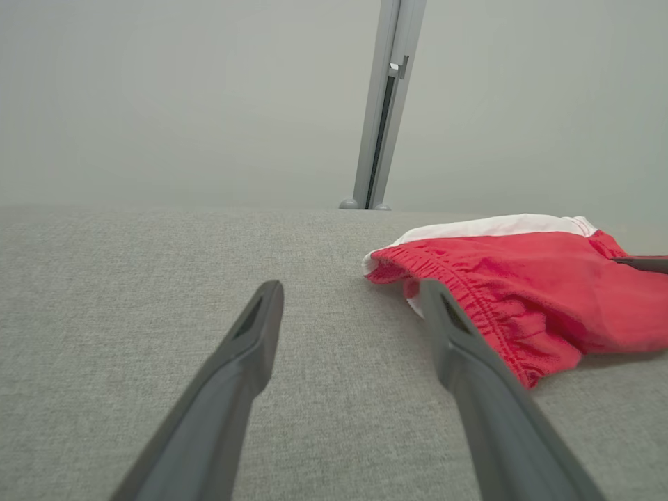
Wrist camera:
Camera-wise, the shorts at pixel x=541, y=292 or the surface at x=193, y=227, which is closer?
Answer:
shorts at pixel x=541, y=292
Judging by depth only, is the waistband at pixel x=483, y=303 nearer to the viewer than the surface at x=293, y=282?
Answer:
Yes
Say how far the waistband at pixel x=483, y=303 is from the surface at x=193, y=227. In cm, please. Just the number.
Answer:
23.8
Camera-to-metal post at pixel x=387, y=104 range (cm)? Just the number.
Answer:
61.5
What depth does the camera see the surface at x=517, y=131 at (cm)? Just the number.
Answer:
63.9
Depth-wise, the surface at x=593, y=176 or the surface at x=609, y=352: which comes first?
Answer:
surface at x=609, y=352
